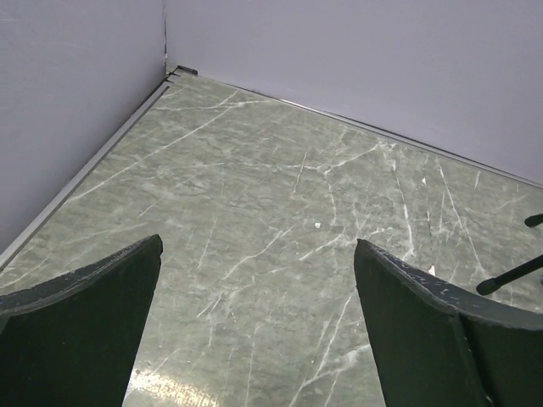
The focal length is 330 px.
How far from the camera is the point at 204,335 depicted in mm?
354

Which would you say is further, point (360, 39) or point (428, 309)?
point (360, 39)

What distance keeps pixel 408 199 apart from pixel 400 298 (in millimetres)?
508

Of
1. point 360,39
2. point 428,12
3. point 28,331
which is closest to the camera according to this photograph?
point 28,331

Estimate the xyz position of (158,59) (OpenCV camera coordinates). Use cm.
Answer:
(-21.9, -28.5, 64.5)

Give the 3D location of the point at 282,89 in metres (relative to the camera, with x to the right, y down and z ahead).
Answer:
(0.026, -0.237, 0.675)

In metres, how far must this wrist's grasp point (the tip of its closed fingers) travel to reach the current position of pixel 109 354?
0.070

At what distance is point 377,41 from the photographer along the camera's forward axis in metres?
0.573

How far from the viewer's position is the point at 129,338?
11.6 cm

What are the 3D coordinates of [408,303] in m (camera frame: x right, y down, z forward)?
(0.038, 0.027, 0.090)

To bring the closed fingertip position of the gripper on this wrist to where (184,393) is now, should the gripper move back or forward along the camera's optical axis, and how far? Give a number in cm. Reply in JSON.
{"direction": "forward", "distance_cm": 16.7}

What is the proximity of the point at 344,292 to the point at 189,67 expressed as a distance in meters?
0.542

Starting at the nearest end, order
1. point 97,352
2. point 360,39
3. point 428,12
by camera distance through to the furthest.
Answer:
1. point 97,352
2. point 428,12
3. point 360,39

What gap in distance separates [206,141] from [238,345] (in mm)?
329

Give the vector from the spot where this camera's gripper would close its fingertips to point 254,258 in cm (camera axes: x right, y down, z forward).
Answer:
(-1.5, 5.0, 27.7)

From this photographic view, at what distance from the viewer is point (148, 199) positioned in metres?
0.451

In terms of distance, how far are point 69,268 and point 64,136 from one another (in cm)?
18.7

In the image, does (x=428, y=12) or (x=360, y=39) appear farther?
(x=360, y=39)

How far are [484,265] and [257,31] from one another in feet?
1.805

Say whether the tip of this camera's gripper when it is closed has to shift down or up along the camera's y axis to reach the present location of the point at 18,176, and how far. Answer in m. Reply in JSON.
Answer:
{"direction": "up", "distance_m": 0.051}

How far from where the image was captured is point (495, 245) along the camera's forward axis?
535 mm

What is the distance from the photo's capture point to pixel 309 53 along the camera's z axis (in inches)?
24.13

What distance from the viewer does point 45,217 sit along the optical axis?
1.330 feet

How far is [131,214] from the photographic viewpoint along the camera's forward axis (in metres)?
0.431

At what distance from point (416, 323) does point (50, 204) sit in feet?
1.518

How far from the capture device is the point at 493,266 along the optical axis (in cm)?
50.5

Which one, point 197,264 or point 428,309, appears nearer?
point 428,309
